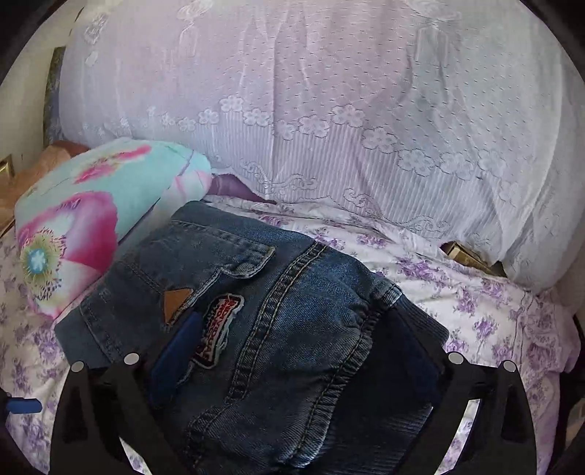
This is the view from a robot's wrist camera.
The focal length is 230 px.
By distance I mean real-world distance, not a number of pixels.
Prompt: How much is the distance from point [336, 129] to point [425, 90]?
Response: Approximately 15.9 centimetres

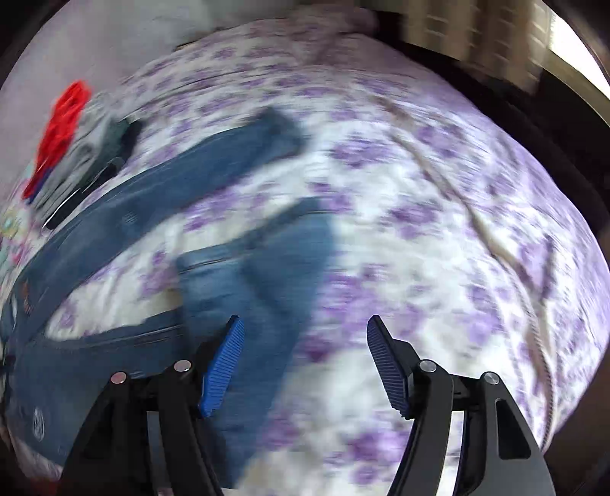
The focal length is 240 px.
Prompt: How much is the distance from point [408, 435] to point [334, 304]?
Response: Approximately 10.5 centimetres

